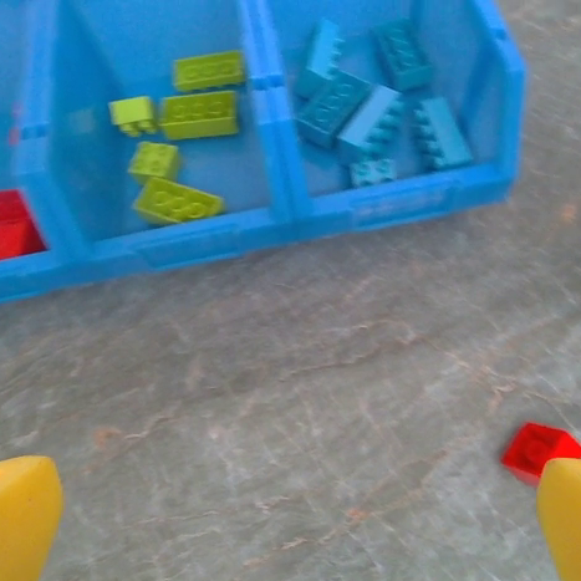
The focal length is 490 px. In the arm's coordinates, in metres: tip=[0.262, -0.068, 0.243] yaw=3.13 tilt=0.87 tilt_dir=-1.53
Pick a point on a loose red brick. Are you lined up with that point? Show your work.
Loose red brick: pixel (543, 449)
Where the gripper would land, going straight down: (327, 505)
Error right in the picture: about 0.128 m
Error up in the picture: about 0.029 m
Picture right, in the arm's axes = (cos(yaw), sin(yaw)) = (cos(3.13), sin(3.13)) = (-1.000, 0.012)
Picture up, in the arm's axes = (-sin(yaw), cos(yaw)) = (-0.012, -1.000)
Move = error right * picture right + error up * picture up = 0.128 * (-1.000, 0.012) + 0.029 * (-0.012, -1.000) = (-0.128, -0.027) m
Goal = tip + move = (0.262, -0.068) + (-0.128, -0.027) = (0.134, -0.095) m
Length of the move = sqrt((-0.128)^2 + (-0.027)^2) = 0.131 m
Lined up (within 0.02 m)? 0.131 >= 0.02, so no
